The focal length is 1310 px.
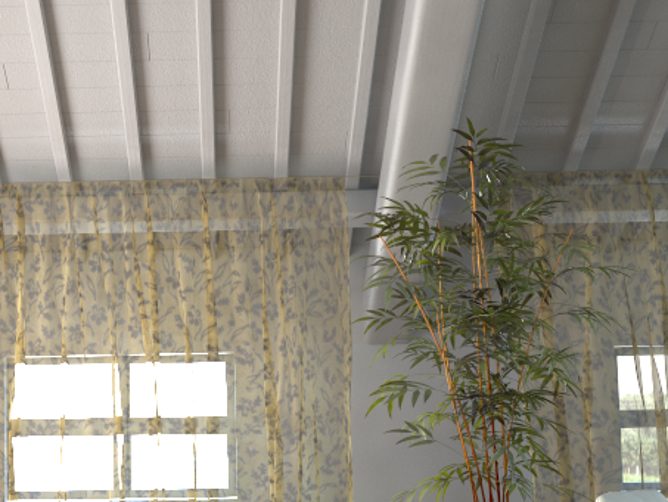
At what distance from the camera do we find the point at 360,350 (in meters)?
8.44

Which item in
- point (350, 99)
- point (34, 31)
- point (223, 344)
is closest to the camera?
point (34, 31)

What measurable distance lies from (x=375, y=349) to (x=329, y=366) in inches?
226

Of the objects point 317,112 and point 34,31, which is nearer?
point 34,31

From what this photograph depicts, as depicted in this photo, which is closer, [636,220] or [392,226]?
[392,226]

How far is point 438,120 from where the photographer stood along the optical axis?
670 cm

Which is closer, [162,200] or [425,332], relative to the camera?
[425,332]

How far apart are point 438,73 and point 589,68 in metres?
1.27

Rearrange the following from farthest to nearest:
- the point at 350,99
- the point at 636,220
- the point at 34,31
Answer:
the point at 636,220 → the point at 350,99 → the point at 34,31

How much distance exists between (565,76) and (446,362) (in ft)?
5.88

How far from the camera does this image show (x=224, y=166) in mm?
7785

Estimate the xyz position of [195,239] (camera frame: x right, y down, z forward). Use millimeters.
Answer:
(-1593, -128, 14985)

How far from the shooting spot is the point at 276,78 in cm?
721

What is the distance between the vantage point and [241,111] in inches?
291

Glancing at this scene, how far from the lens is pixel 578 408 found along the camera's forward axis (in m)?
13.1

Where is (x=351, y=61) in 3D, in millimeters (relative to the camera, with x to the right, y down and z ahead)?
(88, -1012, 7139)

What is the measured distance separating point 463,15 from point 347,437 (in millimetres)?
7855

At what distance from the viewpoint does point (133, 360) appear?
14.6 meters

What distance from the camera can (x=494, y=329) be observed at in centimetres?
643

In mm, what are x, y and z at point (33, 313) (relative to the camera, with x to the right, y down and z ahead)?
(-3629, 750, 15533)

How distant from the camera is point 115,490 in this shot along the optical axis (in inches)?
574

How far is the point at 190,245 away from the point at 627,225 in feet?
15.0

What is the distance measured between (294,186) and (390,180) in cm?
742
